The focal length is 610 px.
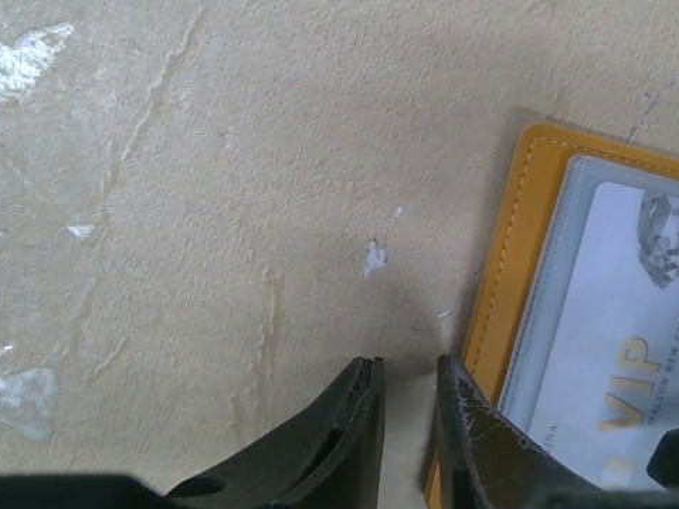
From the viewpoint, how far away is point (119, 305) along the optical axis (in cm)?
14.5

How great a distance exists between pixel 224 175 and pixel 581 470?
0.380 ft

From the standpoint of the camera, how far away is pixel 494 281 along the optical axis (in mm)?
142

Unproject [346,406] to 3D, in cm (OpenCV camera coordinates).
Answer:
(0.2, 2.6, 10.6)

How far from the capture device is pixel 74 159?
0.454ft

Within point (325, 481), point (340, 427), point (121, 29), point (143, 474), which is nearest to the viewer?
point (325, 481)

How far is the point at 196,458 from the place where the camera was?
0.15 metres

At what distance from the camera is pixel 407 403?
0.509ft

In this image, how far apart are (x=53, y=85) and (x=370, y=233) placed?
0.236 feet

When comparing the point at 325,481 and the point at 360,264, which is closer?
the point at 325,481

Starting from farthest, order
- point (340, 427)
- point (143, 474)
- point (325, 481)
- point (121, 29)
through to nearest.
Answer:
point (143, 474) > point (121, 29) > point (340, 427) > point (325, 481)

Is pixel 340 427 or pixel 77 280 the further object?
pixel 77 280

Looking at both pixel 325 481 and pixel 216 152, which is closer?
pixel 325 481

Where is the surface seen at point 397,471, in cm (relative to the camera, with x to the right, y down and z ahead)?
(1.6, 5.7, 15.9)

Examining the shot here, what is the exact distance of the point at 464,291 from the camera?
0.491ft

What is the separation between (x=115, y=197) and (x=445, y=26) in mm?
82

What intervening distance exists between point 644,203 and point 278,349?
9.5 centimetres

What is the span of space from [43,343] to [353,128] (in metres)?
0.08

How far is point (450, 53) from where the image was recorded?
13.8 cm

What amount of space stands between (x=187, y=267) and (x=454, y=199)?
0.06 metres

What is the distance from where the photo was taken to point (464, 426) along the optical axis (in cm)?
9.3

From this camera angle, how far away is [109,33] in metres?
0.13

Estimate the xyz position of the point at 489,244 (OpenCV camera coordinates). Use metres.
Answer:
(0.036, -0.002, 0.143)
